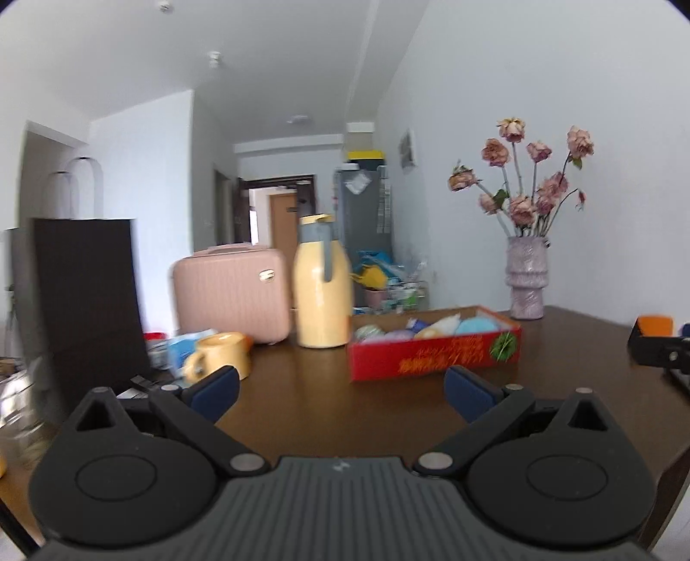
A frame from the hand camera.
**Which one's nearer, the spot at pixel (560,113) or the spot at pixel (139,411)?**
spot at pixel (139,411)

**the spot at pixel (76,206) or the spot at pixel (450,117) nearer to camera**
spot at pixel (450,117)

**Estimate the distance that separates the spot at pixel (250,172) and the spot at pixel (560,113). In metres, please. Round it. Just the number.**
4.7

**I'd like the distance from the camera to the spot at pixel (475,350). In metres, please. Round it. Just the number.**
0.5

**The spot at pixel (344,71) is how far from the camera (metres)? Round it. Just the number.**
2.6

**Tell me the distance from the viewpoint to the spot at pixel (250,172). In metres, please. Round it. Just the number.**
4.8

